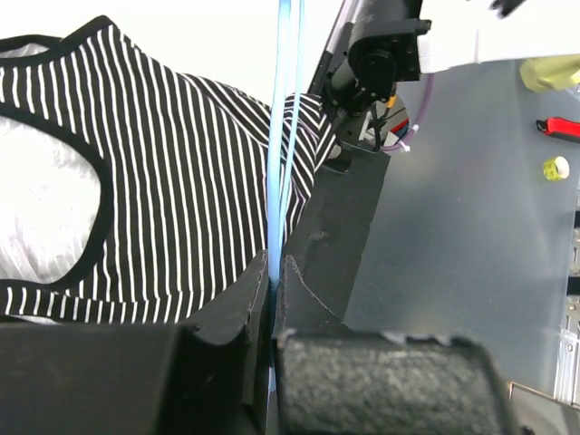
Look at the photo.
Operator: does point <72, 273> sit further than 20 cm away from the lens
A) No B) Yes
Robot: B)
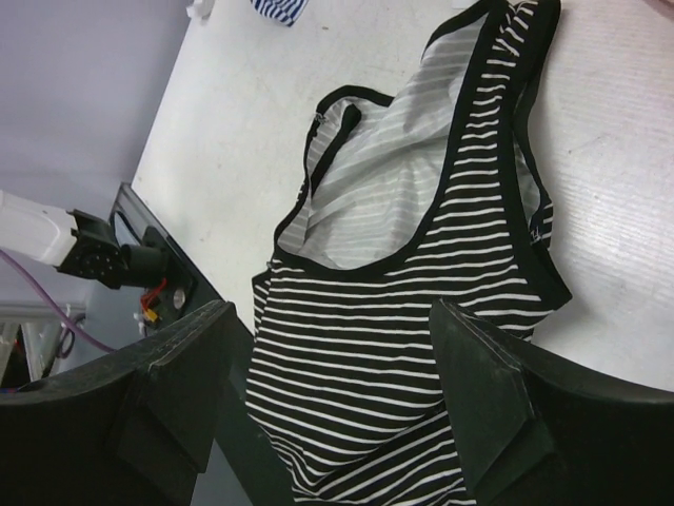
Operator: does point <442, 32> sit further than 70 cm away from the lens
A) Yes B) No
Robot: B)
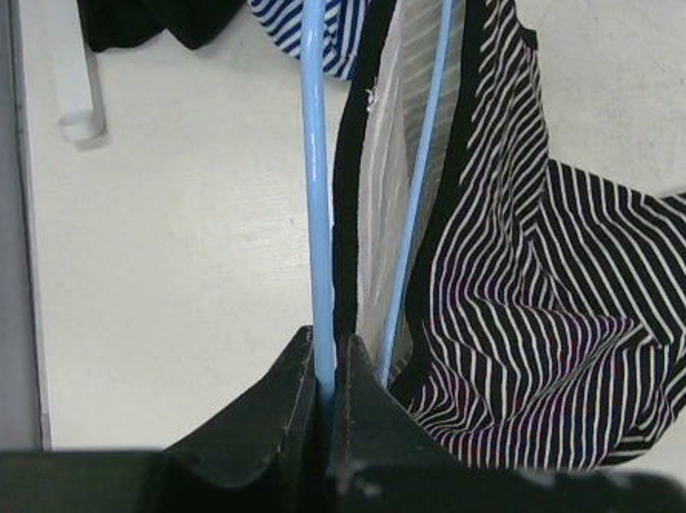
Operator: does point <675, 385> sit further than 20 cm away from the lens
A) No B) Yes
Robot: B)
